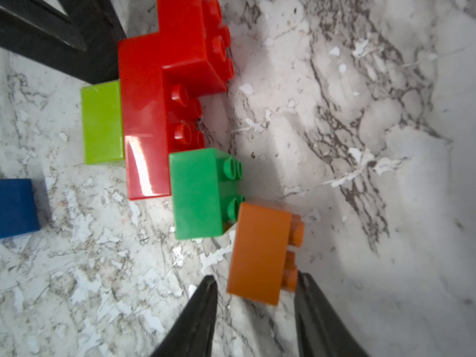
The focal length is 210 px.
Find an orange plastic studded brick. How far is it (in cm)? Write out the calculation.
Position in the image: (258, 252)
Opposite edges: (259, 302), (274, 208)
Span in the image = √((274 − 259)² + (302 − 208)²) = 95 px
Real span ≈ 3.2 cm
Depth = focal length × real span / span in the image = 210 × 3.2 / 95 = 7.1 cm
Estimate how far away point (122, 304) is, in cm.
11.9
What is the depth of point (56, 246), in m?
0.127
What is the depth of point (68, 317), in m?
0.124
